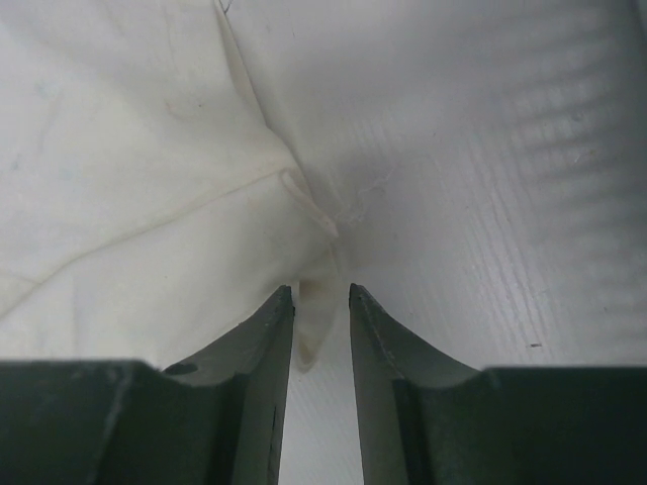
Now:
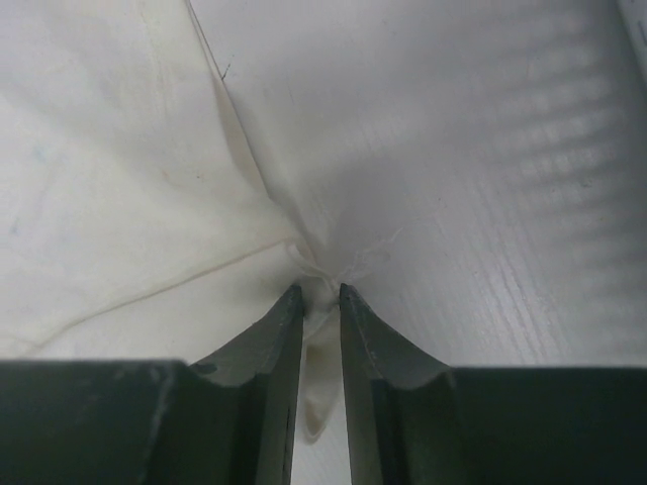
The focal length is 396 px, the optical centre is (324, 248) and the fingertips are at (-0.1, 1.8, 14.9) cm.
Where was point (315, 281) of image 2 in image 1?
[310, 215]
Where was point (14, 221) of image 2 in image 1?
[15, 158]
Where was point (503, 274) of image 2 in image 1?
[495, 211]
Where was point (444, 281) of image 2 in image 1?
[437, 217]
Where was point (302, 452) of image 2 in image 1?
[295, 382]
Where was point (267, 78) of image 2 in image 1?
[270, 12]
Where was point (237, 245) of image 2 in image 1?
[234, 176]
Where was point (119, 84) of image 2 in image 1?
[124, 13]
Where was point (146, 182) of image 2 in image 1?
[147, 114]
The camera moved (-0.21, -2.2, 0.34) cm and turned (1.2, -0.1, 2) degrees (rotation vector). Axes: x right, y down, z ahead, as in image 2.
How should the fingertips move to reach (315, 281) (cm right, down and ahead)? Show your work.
In image 1: (310, 215)
Lens distortion: small
With the camera's turn undone = (310, 215) rotated by (-1.2, 0.1, -2) degrees = (310, 224)
Shift in y = 224 − 281 = -57 px
Pixels from centre = 224 − 248 = -24 px
Depth = (focal length × move down − pixels from centre × move ahead) / shift = (396 × (-2.2) − (-24) × 0.34) / (-57) = (-871.2 − (-8.16)) / (-57) = -863.04 / (-57) = 15.1 cm
Right of the camera = (x − centre x) × depth / focal length = (315 − 324) × 15.1 / 396 = -0.3 cm
Down from the camera = (y − centre y) × depth / focal length = (281 − 248) × 15.1 / 396 = 1.3 cm
Offset = (right, down, depth) − fingertips = (-0.3, 1.3, 15.1) − (-0.1, 1.8, 14.9) = (-0.2, -0.5, 0.2) cm
Would the fingertips close on that exact spot? yes
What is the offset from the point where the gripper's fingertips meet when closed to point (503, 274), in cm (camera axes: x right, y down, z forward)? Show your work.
In image 1: (495, 211)
Lens distortion: small
With the camera's turn undone = (495, 211) rotated by (-1.2, 0.1, -2) degrees = (494, 213)
Shift in y = 213 − 274 = -61 px
Pixels from centre = 213 − 248 = -35 px
Depth = (focal length × move down − pixels from centre × move ahead) / shift = (396 × (-2.2) − (-35) × 0.34) / (-61) = (-871.2 − (-11.9)) / (-61) = -859.3 / (-61) = 14.1 cm
Right of the camera = (x − centre x) × depth / focal length = (503 − 324) × 14.1 / 396 = 6.4 cm
Down from the camera = (y − centre y) × depth / focal length = (274 − 248) × 14.1 / 396 = 0.9 cm
Offset = (right, down, depth) − fingertips = (6.4, 0.9, 14.1) − (-0.1, 1.8, 14.9) = (6.5, -0.9, -0.8) cm
Would the fingertips close on that exact spot? no
